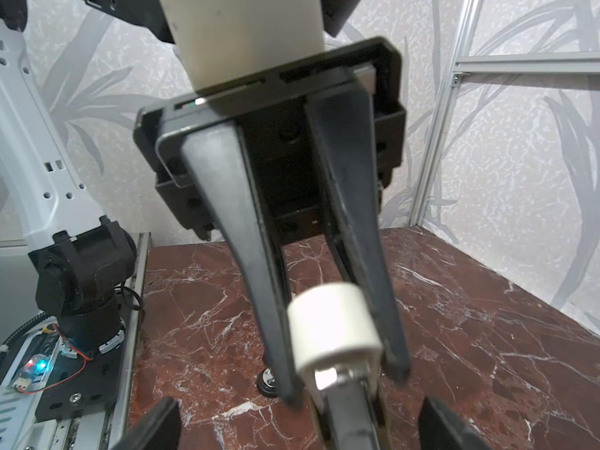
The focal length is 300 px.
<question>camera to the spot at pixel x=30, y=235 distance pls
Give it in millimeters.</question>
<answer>Roughly 290 millimeters.</answer>
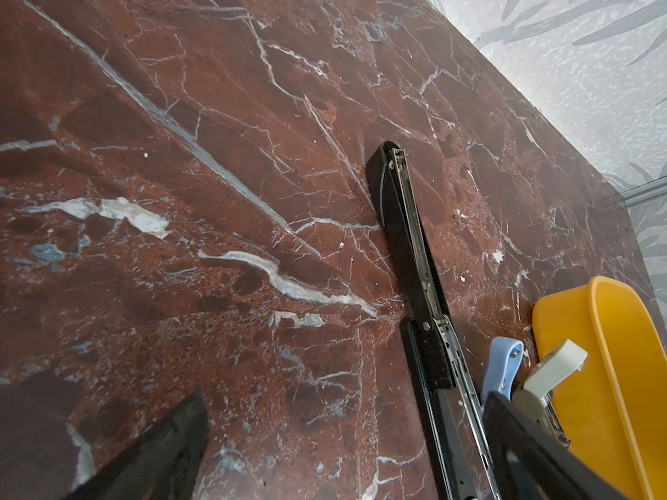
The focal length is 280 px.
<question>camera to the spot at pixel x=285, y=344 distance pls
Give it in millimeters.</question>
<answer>Roughly 172 millimeters.</answer>
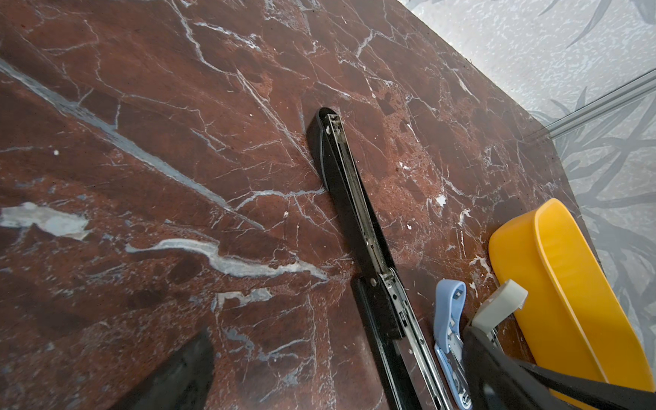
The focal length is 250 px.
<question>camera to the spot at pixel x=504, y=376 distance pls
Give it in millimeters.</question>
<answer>Roughly 69 millimeters.</answer>
